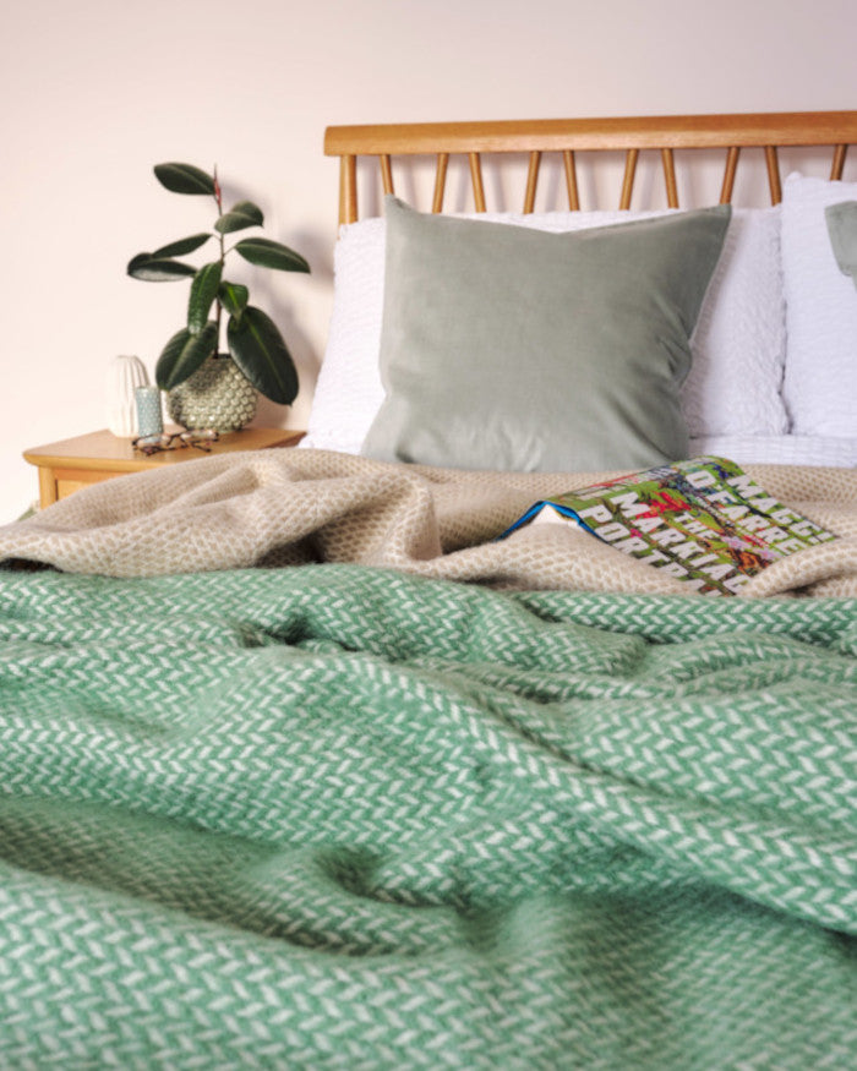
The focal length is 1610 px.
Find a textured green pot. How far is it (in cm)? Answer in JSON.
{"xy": [213, 397], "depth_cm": 266.1}
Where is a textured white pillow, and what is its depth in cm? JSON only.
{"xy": [716, 340], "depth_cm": 233.0}
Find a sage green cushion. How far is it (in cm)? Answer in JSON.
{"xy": [539, 340], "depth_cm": 217.3}
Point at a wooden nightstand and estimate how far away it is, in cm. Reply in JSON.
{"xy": [124, 459], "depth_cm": 251.0}
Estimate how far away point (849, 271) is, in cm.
225.3
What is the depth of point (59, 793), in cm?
138.4
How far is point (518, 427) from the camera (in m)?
2.15
